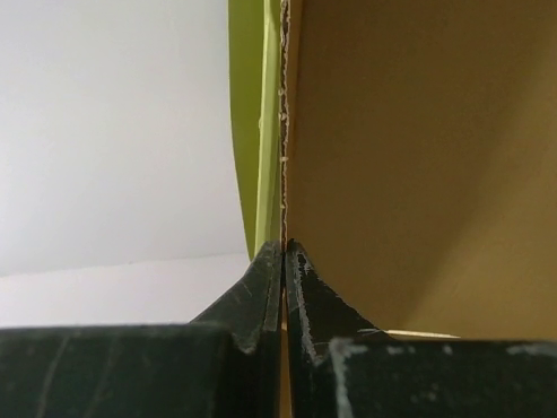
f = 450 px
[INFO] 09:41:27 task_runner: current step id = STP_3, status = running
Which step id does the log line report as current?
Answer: The log line reports the current step id as STP_3.
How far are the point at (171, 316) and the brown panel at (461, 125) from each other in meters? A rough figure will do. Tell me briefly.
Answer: Around 0.80 m, point to point.
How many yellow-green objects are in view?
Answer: One
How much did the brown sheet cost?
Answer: The photo doesn't show any price, so I can't tell what it cost.
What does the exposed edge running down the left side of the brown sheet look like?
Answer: Rough and ragged
